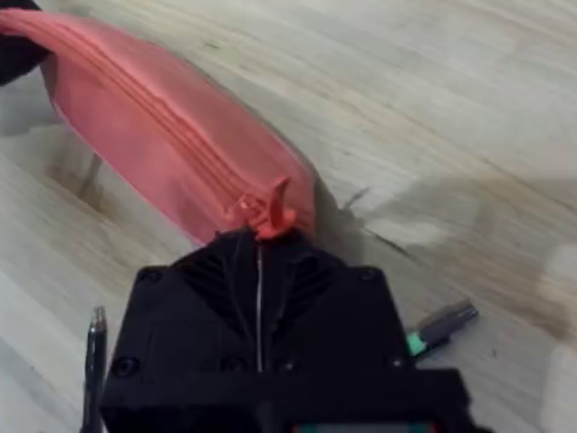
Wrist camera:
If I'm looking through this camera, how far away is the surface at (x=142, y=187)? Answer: Approx. 25.6 cm
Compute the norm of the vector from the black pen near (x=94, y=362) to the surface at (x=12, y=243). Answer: Approx. 12.5 cm
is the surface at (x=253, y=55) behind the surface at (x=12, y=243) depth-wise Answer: Nope
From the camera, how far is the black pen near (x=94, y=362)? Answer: Approx. 31.3 cm
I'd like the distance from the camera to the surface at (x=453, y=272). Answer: Approx. 25.5 cm
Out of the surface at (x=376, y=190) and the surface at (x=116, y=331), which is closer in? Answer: The surface at (x=376, y=190)
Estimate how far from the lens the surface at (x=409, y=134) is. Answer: Approx. 26.2 cm
